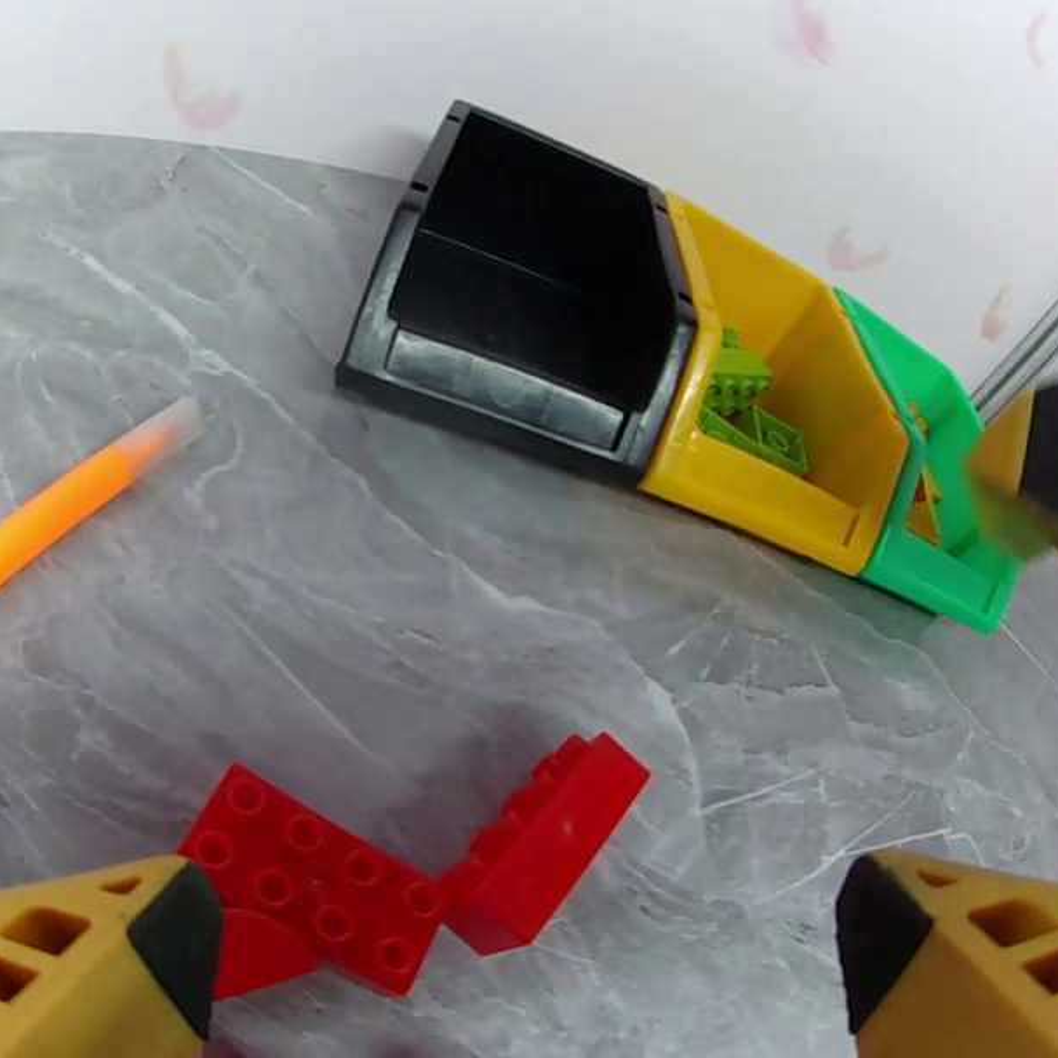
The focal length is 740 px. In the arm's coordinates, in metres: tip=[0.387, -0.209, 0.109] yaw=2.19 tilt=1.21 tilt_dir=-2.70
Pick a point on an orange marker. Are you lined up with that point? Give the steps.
Orange marker: pixel (32, 531)
Spot straight below the gripper: (392, 957)
Gap right in the image ~ -0.121 m
Gap up in the image ~ 0.094 m
Image right, in the arm's axes = (cos(yaw), sin(yaw)) = (cos(2.19), sin(2.19)) = (-0.580, 0.814)
Image up, in the arm's axes = (-sin(yaw), cos(yaw)) = (-0.814, -0.580)
Move = gap right * image right + gap up * image up = -0.121 * (-0.580, 0.814) + 0.094 * (-0.814, -0.580) = (-0.006, -0.153) m
Target = tip + move = (0.387, -0.209) + (-0.006, -0.153) = (0.381, -0.362) m
Distance to move = sqrt((-0.006)**2 + (-0.153)**2) = 0.153 m
Lined up (within 0.02 m)? 0.153 >= 0.02, so no
